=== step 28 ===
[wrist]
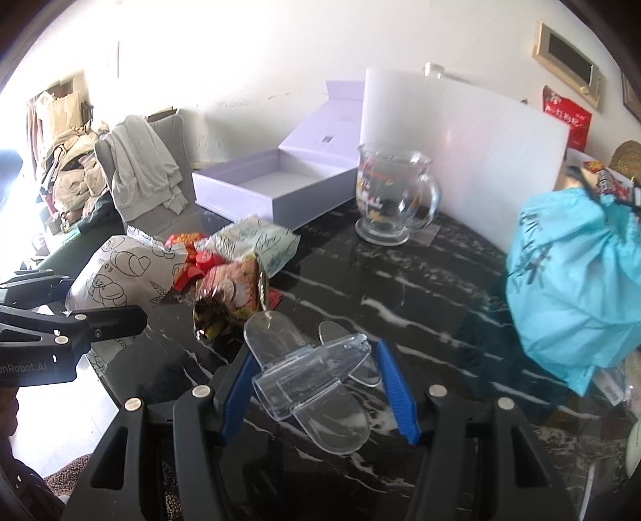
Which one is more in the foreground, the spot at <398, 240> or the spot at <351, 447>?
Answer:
The spot at <351, 447>.
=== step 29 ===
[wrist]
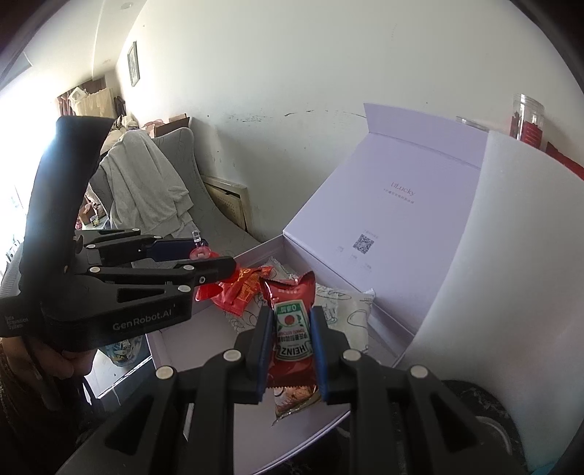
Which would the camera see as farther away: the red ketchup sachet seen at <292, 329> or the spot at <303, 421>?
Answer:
The spot at <303, 421>.
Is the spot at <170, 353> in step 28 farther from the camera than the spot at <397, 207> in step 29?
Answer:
Nope.
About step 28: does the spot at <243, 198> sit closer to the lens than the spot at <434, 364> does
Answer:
Nope.
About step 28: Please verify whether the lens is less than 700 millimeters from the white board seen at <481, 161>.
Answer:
Yep.
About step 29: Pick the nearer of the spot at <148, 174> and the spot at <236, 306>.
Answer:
The spot at <236, 306>.
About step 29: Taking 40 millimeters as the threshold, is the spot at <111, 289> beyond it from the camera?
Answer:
Yep.
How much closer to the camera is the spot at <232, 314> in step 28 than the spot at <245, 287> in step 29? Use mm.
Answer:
76 millimeters.
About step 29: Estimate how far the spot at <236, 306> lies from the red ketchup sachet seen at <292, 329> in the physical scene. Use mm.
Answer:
132 millimeters.
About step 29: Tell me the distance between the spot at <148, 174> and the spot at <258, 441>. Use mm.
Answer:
816 millimeters.
